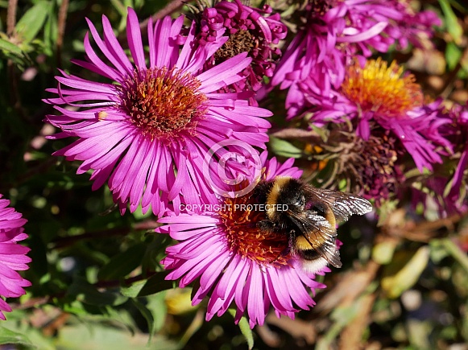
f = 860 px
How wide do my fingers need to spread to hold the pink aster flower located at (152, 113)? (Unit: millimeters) roughly 37 mm
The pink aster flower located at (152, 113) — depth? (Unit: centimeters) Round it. roughly 15 cm
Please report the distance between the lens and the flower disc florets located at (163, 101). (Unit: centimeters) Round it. roughly 15 cm
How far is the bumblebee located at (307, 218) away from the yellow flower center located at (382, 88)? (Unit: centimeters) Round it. roughly 4 cm
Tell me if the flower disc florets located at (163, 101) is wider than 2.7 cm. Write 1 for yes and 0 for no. 0
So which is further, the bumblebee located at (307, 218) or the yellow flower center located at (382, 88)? the yellow flower center
